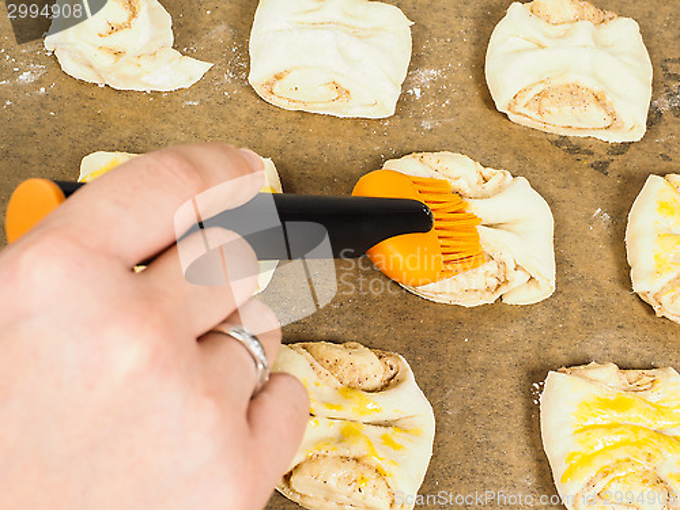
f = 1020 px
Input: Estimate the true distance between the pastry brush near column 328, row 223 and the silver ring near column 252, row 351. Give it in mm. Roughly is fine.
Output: About 88 mm.
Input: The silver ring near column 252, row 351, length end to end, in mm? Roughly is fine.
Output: About 18 mm.
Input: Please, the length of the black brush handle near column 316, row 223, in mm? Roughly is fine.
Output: About 133 mm.
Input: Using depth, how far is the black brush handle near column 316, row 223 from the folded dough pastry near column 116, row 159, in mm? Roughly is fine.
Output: About 128 mm.
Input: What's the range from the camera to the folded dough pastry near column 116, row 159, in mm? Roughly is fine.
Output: About 447 mm.
